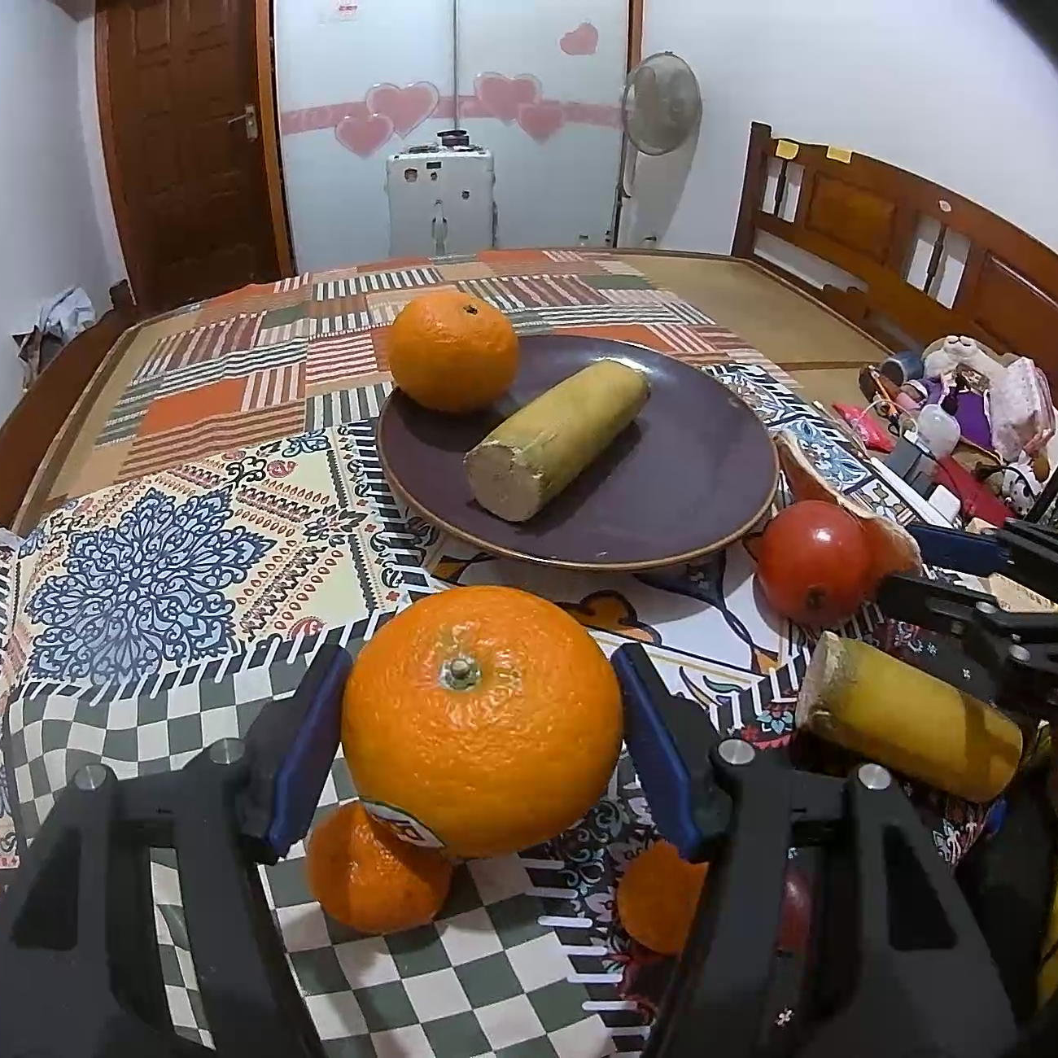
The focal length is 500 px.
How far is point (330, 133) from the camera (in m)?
1.410
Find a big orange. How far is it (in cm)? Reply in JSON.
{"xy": [480, 703], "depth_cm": 8.6}
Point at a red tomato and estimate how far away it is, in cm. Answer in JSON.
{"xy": [815, 563], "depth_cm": 15.2}
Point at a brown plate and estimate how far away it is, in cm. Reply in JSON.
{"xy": [684, 483], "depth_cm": 22.0}
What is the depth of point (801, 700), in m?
0.139
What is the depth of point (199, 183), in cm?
172.2
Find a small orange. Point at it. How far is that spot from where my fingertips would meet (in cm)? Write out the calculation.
Where the fingertips would meet: pixel (483, 655), depth ≈ 13.1 cm
Small orange: pixel (452, 351), depth ≈ 21.7 cm
Ahead = object depth - fingertip depth = 21.7 - 13.1 = 8.6 cm
Right of the fingertips ≈ -1.4 cm
Down from the fingertips ≈ -11.3 cm
Total distance = sqrt(ahead^2 + right^2 + down^2) = sqrt(8.6^2 + (-1.4)^2 + (-11.3)^2) = 14.3 cm
